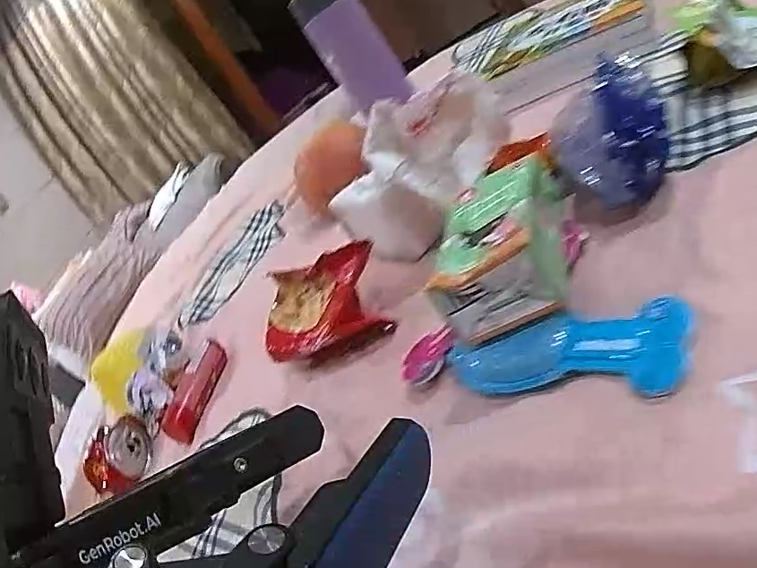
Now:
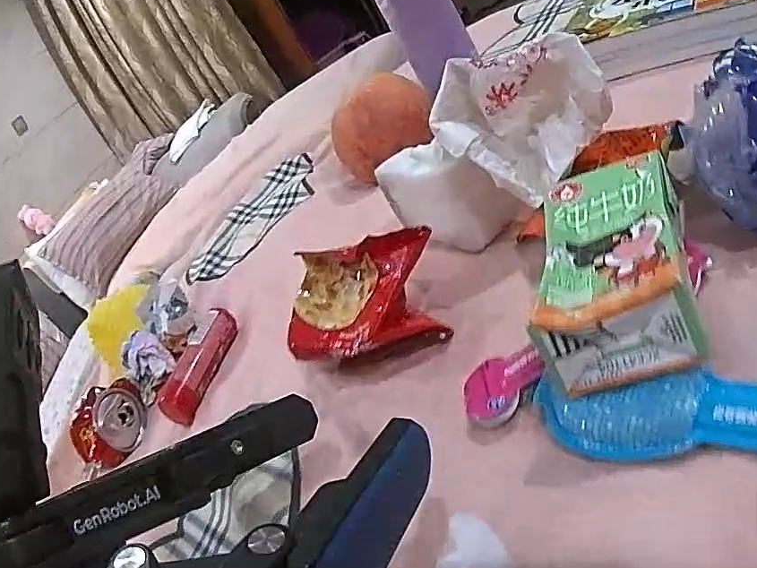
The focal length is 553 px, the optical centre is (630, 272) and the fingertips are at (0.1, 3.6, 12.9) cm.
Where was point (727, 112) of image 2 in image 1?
[587, 112]
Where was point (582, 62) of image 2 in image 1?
[480, 92]
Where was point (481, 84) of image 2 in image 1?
[401, 120]
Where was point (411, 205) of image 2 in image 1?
[359, 227]
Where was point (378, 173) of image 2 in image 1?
[332, 205]
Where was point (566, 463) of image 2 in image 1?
[475, 403]
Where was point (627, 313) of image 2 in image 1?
[495, 270]
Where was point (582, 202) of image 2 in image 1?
[477, 201]
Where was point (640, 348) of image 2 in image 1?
[515, 301]
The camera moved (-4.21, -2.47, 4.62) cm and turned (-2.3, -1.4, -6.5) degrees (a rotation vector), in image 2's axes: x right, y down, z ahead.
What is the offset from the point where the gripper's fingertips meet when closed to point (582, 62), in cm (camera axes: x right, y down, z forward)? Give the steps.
Same point in image 1: (480, 92)
Lens distortion: too large to triangulate
Depth ≈ 24.6 cm
Right of the camera ≈ -2.2 cm
Down from the camera ≈ -9.9 cm
Offset = (right, down, depth) - fingertips = (-2.2, -9.9, 24.6) - (0.1, 3.6, 12.9) = (-2.3, -13.5, 11.7) cm
Would the fingertips close on that exact spot? no
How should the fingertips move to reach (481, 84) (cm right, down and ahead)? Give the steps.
Same point in image 1: (401, 120)
Lens distortion: too large to triangulate
Depth ≈ 23.6 cm
Right of the camera ≈ -6.8 cm
Down from the camera ≈ -8.6 cm
Offset = (right, down, depth) - fingertips = (-6.8, -8.6, 23.6) - (0.1, 3.6, 12.9) = (-6.9, -12.2, 10.7) cm
Would the fingertips close on that exact spot? no
